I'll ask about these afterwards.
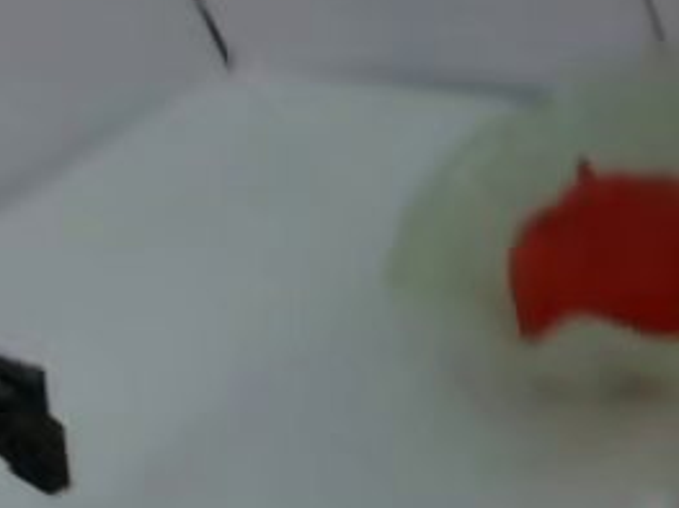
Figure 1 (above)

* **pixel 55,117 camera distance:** 100.0cm.
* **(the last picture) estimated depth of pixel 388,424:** 60.5cm.
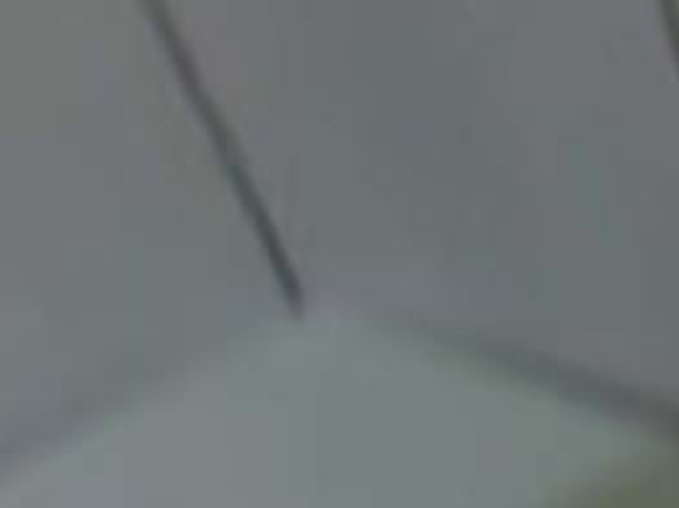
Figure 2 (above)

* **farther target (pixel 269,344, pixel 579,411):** Pixel 269,344.
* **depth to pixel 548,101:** 63.0cm.
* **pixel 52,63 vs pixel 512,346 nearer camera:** Pixel 512,346.
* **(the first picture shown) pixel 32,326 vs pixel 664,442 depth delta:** 29.0cm.
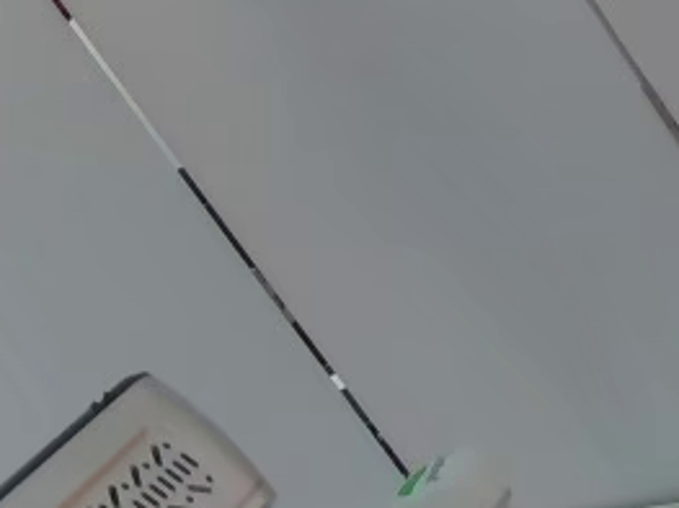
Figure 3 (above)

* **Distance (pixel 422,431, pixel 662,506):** 20.0cm.
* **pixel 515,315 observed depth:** 84.9cm.
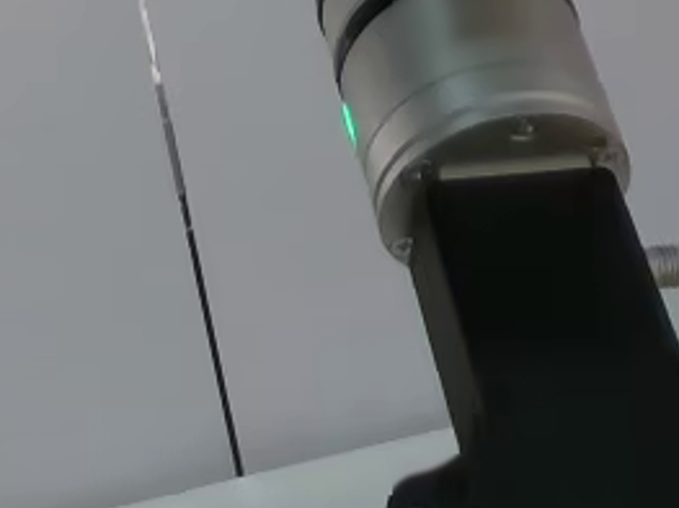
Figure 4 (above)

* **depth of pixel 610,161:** 35.1cm.
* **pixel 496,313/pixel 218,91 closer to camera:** Pixel 496,313.
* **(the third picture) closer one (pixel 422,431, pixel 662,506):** Pixel 662,506.
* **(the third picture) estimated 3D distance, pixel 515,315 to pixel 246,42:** 21.5cm.
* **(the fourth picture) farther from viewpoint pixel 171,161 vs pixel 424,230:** Pixel 171,161.
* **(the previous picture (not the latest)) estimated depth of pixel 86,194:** 99.1cm.
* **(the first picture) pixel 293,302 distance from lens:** 72.5cm.
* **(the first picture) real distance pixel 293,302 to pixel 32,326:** 16.5cm.
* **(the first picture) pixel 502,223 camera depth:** 63.7cm.
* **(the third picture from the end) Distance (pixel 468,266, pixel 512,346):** 6.2cm.
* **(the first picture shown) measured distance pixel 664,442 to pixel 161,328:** 30.2cm.
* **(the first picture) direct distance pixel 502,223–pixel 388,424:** 9.7cm.
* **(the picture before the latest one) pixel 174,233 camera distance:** 100.9cm.
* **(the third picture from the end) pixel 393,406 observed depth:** 71.3cm.
